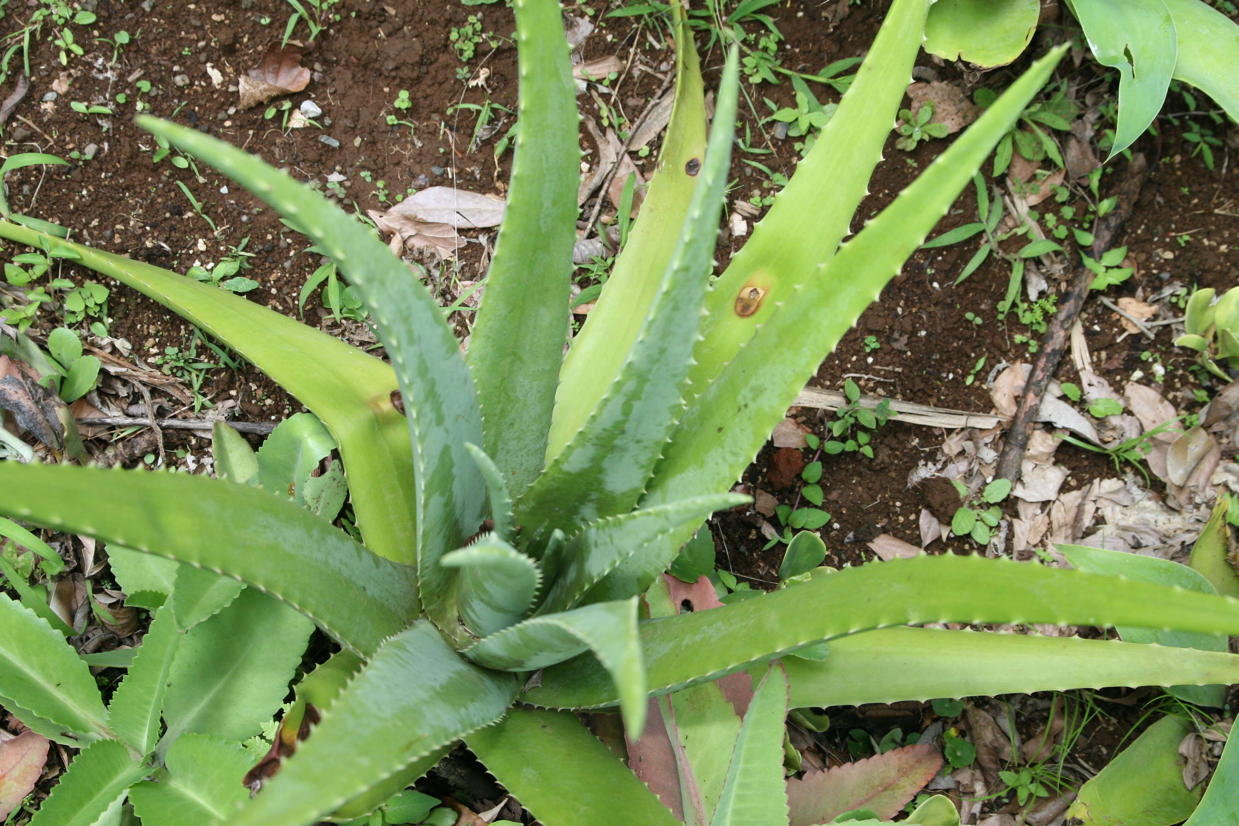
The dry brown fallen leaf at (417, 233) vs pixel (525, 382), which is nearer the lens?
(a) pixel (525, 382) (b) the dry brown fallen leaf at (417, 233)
(a)
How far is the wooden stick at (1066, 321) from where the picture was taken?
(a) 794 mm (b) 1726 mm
(a)
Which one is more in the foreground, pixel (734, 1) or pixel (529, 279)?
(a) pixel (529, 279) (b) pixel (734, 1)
(a)
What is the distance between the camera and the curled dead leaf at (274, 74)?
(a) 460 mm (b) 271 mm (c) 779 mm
(c)
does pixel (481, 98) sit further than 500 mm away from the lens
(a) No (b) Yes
(b)
